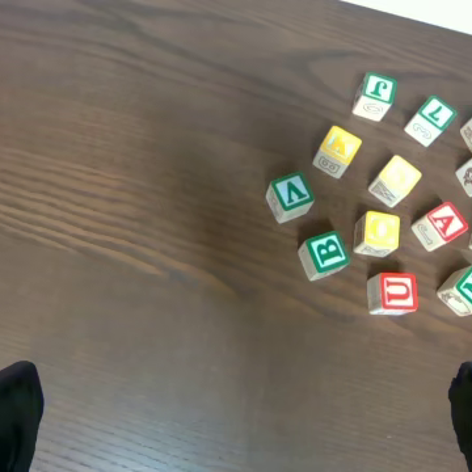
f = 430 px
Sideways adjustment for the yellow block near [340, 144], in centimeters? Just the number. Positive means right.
8.7

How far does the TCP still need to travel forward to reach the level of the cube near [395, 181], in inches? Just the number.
11.4

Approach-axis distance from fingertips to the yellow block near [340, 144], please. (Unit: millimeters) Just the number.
310

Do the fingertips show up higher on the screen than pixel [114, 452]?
yes

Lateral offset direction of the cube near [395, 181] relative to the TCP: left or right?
right

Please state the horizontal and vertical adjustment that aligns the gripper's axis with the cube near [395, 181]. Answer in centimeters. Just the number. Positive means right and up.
[13.5, -5.0]

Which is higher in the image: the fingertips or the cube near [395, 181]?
the cube near [395, 181]

